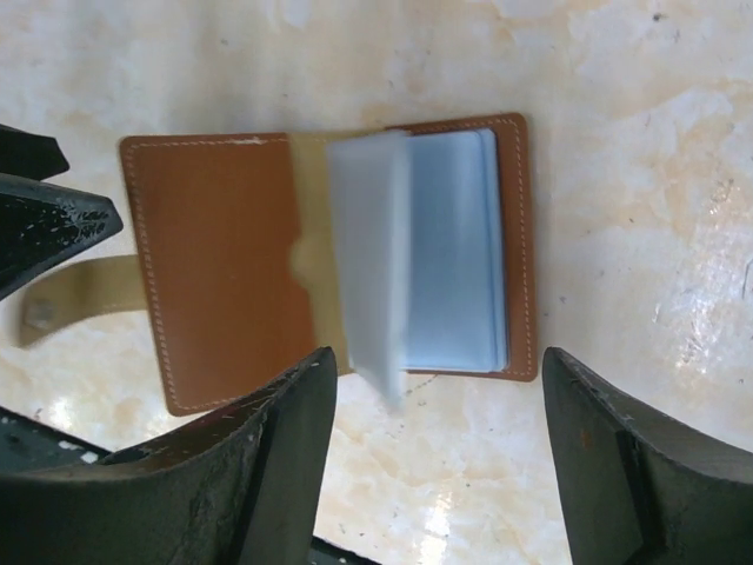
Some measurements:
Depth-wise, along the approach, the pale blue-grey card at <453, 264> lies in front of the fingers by two inches.
